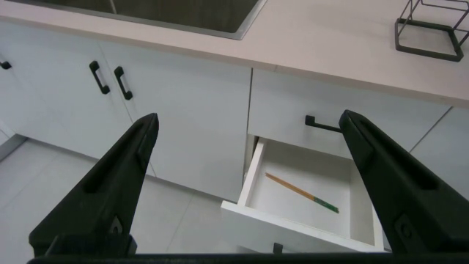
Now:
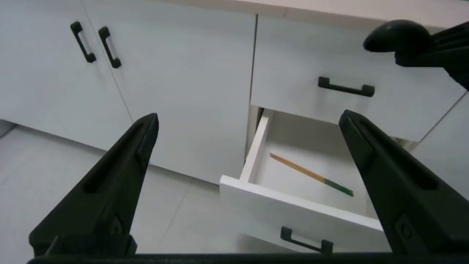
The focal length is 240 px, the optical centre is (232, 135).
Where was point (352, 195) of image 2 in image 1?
[337, 212]
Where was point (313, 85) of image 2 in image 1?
[301, 122]
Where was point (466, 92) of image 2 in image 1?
[427, 133]
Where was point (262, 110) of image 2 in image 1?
[258, 138]
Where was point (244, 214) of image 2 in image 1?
[241, 232]
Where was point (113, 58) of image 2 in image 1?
[126, 91]
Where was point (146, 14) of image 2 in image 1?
[157, 60]
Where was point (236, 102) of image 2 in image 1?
[235, 131]
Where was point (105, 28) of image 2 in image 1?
[120, 67]
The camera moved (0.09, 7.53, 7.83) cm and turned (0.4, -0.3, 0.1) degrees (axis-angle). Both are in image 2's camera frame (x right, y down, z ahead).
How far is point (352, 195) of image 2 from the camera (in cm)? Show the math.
In image 1: (337, 212)
Lens distortion: small
With the camera's turn undone = (337, 212) rotated by (-0.4, 0.3, -0.1) degrees = (339, 214)
Parallax in y = 214 − 195 = 19 px
Pixels from centre = 214 − 135 = 79 px
Depth = (focal length × move down − pixels from centre × move ahead) ÷ parallax = (240 × 7.53 − 79 × 7.83) ÷ 19 = (1807.2 − 618.57) ÷ 19 = 1188.63 ÷ 19 = 62.6 cm
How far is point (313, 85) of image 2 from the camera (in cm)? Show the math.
In image 1: (301, 122)
Lens distortion: small
With the camera's turn undone = (301, 122) rotated by (-0.4, 0.3, -0.1) degrees = (302, 124)
Parallax in y = 124 − 85 = 39 px
Pixels from centre = 124 − 135 = -11 px
Depth = (focal length × move down − pixels from centre × move ahead) ÷ parallax = (240 × 7.53 − (-11) × 7.83) ÷ 39 = (1807.2 − (-86.13)) ÷ 39 = 1893.33 ÷ 39 = 48.5 cm
